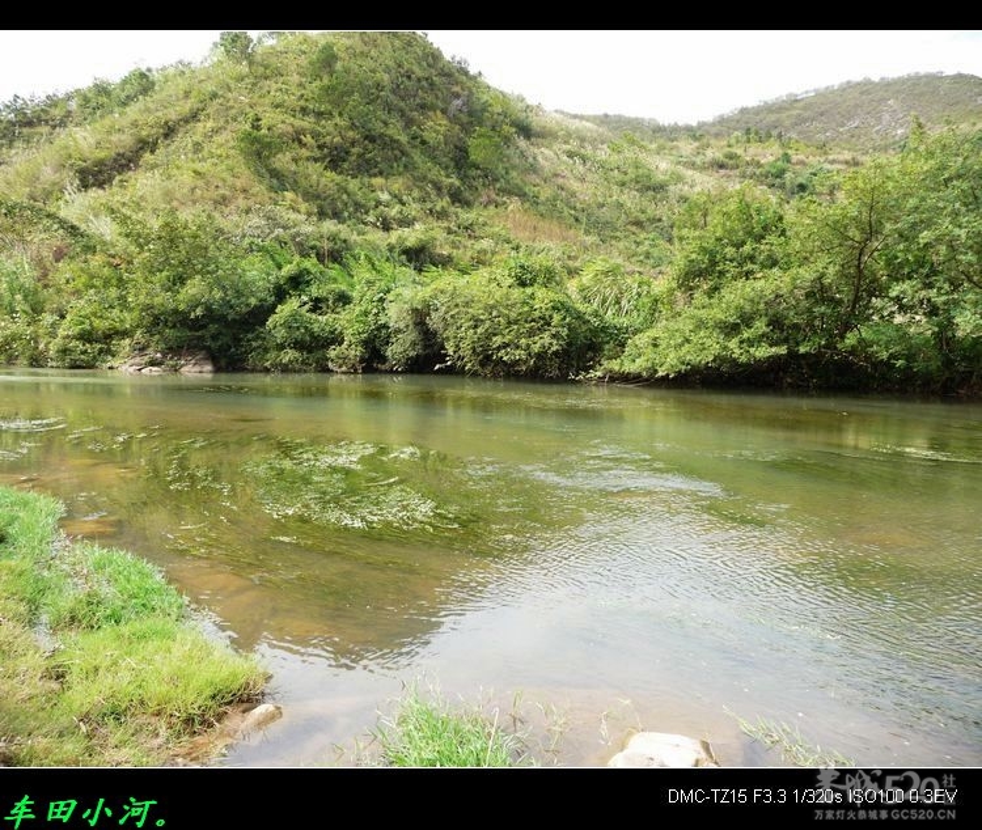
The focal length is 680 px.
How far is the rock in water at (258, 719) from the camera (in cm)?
405.9
